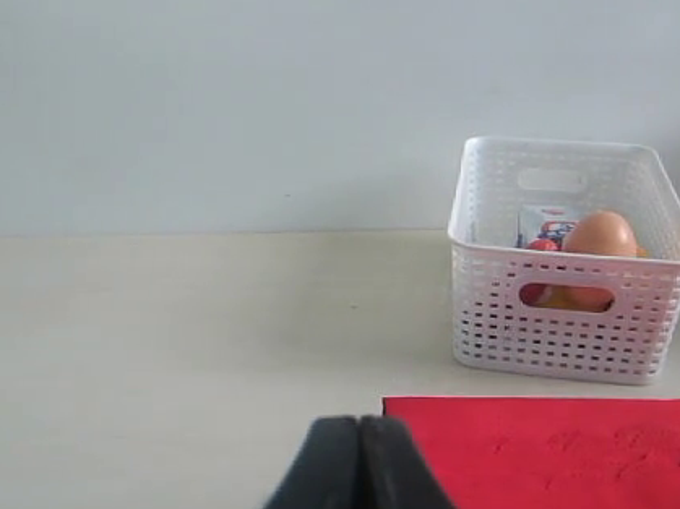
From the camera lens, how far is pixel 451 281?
1.855 feet

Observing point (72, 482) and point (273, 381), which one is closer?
point (72, 482)

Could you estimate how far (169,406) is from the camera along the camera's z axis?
1.560 ft

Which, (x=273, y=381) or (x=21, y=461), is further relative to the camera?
(x=273, y=381)

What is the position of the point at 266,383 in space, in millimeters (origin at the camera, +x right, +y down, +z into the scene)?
(-45, 80, 495)

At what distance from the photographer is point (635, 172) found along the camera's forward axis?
61.8 cm

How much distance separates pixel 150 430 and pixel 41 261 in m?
0.262

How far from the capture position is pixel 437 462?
1.345 ft

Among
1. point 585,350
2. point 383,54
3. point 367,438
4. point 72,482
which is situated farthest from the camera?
point 383,54

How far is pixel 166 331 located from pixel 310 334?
10.0 cm

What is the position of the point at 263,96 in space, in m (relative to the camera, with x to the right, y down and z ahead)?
(-0.062, -0.129, 0.653)

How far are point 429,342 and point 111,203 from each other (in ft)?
1.041

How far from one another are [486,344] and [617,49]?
0.955 ft

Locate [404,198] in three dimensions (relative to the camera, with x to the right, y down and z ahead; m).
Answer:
(0.057, -0.049, 0.693)

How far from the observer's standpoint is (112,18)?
2.056 ft

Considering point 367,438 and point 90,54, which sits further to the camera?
point 90,54

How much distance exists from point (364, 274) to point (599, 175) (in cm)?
20.6

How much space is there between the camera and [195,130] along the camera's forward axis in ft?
2.184

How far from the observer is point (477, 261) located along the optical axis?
46.6 centimetres

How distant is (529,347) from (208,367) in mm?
203

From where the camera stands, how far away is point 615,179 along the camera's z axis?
2.083ft

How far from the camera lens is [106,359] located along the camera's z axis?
1.713ft

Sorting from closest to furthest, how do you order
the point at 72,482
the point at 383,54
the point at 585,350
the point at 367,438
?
the point at 367,438 < the point at 72,482 < the point at 585,350 < the point at 383,54
